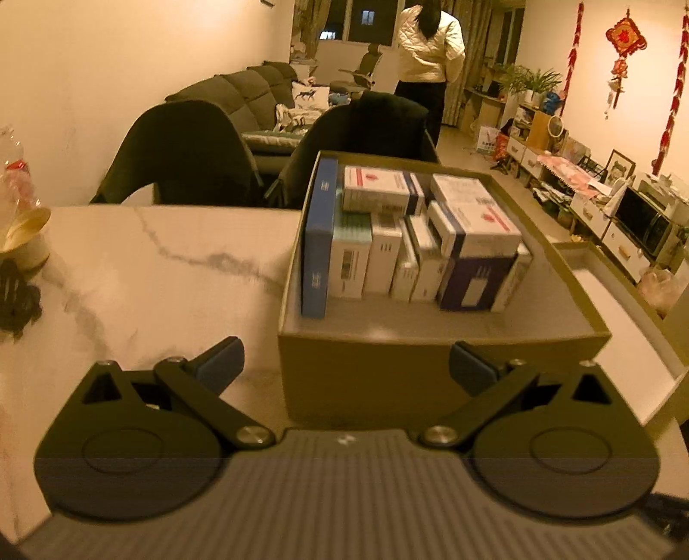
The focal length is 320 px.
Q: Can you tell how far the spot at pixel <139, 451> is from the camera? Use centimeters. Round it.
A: Around 5cm
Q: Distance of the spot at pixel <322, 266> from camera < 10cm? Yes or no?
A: No
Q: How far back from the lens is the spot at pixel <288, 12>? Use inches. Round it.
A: Around 110in
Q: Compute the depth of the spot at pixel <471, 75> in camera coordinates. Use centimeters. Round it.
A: Around 398cm
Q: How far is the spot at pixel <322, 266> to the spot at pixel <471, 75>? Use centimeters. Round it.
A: Around 510cm
